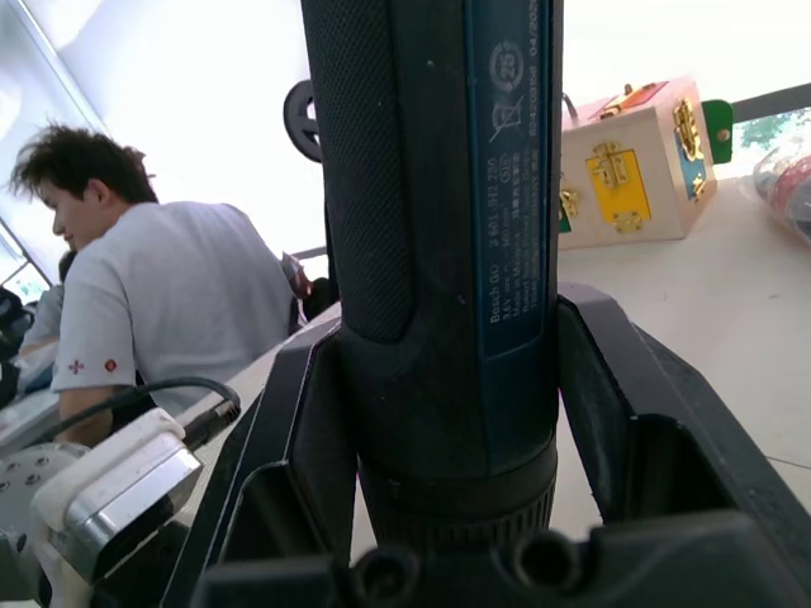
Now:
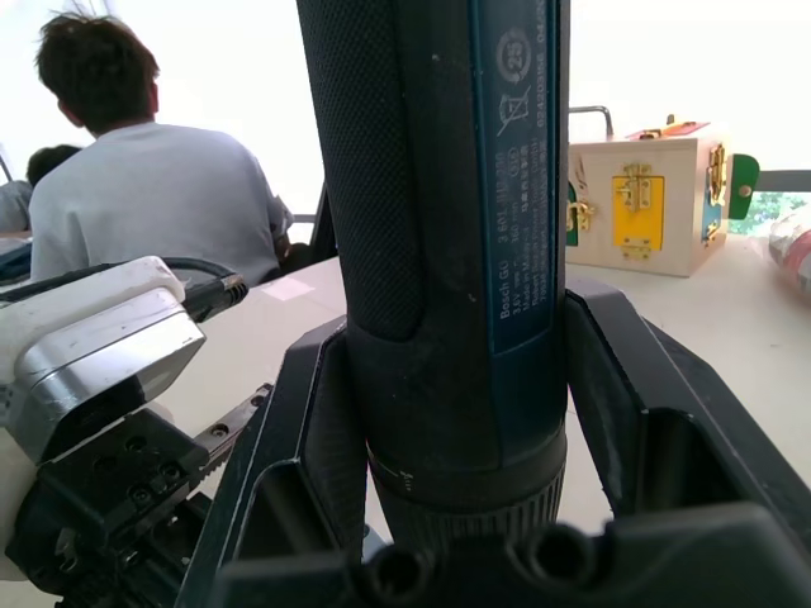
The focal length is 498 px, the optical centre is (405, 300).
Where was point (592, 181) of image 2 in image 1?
[567, 169]
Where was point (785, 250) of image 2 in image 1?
[769, 192]
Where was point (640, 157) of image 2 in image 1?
[606, 136]
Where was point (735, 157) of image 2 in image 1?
[704, 105]
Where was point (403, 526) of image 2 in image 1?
on the gripper
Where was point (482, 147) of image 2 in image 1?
on the gripper
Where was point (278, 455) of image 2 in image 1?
on the gripper
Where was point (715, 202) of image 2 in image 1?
[693, 157]
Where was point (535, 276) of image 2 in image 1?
on the gripper
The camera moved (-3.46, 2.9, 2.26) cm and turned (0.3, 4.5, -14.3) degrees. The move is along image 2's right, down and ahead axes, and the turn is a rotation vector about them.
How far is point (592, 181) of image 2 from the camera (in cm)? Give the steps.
Match in image 1: (567, 169)
Lens distortion: small
Corrected for the turn = (567, 169) rotated by (-0.3, -4.5, 14.3) degrees = (551, 213)
Shift in x = 551 - 592 = -41 px
Pixels from centre = 551 - 405 = 146 px
Depth = (focal length * move right - pixels from centre * move ahead) / shift = (498 * (-3.46) - 146 * 2.26) / (-41) = (-1723.08 - 329.96) / (-41) = -2053.04 / (-41) = 50.1 cm
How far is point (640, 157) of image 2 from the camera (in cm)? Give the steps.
Match in image 1: (606, 136)
Lens distortion: small
Corrected for the turn = (606, 136) rotated by (-0.3, -4.5, 14.3) degrees = (594, 192)
Shift in x = 594 - 640 = -46 px
Pixels from centre = 594 - 405 = 189 px
Depth = (focal length * move right - pixels from centre * move ahead) / shift = (498 * (-3.46) - 189 * 2.26) / (-46) = (-1723.08 - 427.14) / (-46) = -2150.22 / (-46) = 46.7 cm
